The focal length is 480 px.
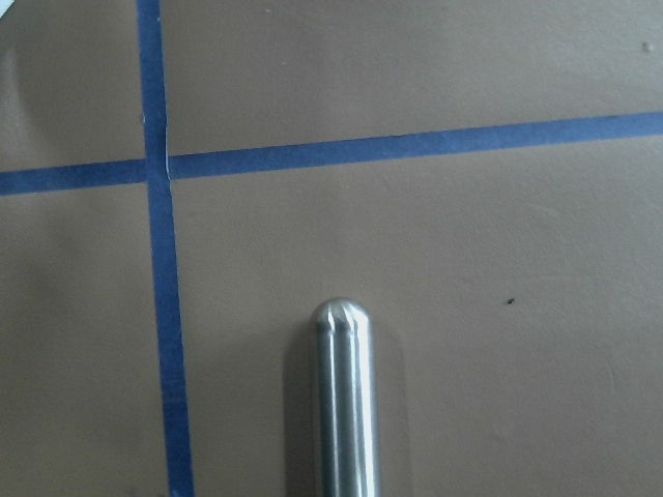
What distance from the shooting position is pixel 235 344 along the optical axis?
18.9 cm

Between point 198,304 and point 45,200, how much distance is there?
0.248 ft

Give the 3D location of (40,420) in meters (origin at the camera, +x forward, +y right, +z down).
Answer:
(0.187, -0.114, 0.066)

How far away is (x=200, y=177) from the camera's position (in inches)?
7.67

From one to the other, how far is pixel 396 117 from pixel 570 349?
0.115 meters

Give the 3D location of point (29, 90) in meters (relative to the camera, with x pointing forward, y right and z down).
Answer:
(0.198, -0.125, -0.066)

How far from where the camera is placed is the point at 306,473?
0.610ft

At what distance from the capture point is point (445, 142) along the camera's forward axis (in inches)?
7.72

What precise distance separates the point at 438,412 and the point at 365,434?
33mm

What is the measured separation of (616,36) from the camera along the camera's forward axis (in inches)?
7.84

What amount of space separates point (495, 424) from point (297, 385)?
0.257ft

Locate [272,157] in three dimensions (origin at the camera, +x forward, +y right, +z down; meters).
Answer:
(0.195, -0.024, -0.038)

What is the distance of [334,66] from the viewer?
0.198m

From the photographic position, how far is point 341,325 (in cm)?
17.3

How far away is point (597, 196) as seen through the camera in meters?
0.194

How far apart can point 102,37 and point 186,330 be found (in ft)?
0.415

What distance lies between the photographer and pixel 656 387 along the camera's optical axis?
188 millimetres

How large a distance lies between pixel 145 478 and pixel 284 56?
6.96 inches
